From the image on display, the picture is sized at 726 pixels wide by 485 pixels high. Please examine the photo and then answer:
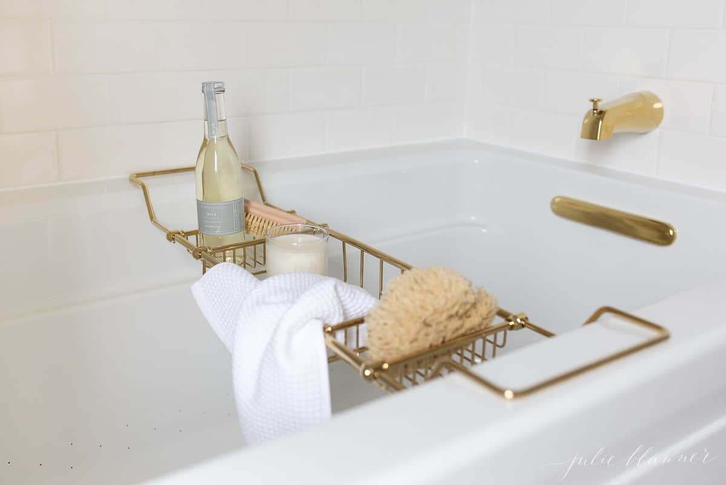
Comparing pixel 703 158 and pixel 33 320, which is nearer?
pixel 33 320

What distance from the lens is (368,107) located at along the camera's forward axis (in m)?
1.55

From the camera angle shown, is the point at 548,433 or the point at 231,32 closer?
the point at 548,433

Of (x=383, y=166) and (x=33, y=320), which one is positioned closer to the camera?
(x=33, y=320)

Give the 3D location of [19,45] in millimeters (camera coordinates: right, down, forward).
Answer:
(-536, -307, 1108)

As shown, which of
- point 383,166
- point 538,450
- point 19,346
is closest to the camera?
point 538,450

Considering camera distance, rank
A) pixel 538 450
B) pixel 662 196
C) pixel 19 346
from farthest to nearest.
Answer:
pixel 662 196, pixel 19 346, pixel 538 450

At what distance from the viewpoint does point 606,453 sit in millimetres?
586

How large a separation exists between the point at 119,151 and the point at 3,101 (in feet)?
0.65

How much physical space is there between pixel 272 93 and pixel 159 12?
27 centimetres

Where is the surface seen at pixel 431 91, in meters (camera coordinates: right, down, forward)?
(0.16, -0.35, 1.65)

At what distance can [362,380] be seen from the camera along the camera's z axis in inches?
52.4

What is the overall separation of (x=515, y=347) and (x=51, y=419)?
2.76ft

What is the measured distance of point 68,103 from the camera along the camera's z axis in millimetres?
1178

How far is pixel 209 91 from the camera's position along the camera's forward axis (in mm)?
986

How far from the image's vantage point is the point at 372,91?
5.07ft

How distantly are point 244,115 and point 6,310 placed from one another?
565 millimetres

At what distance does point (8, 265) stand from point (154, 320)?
241 mm

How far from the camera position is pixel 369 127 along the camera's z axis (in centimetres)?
156

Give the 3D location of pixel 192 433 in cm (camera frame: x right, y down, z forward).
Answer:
(-30, 33, 123)

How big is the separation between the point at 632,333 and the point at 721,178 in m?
0.77

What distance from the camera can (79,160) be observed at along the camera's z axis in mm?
1208

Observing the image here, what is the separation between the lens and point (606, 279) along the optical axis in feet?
4.28
